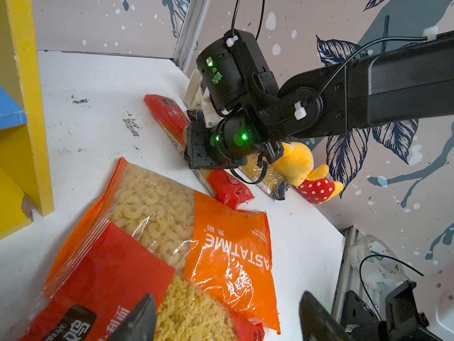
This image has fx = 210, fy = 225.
L/R offset from the gripper to the plush toy: right by 16 cm
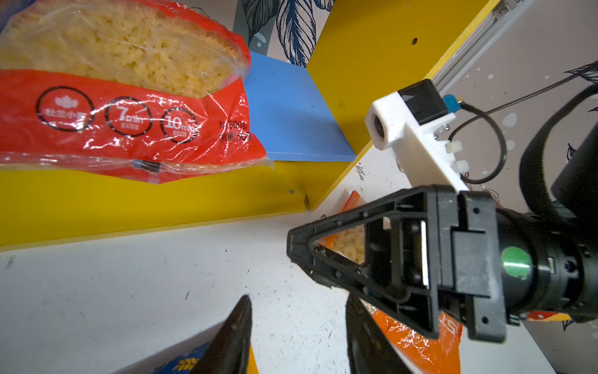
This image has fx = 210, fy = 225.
L/R offset from the gripper to the bag at x=125, y=98: left by 10 cm
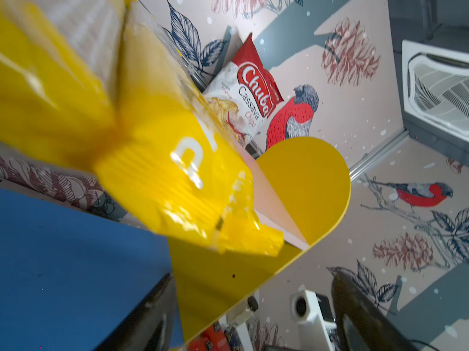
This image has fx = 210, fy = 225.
L/R offset from the gripper to the yellow pack at x=160, y=155: left by 3 cm
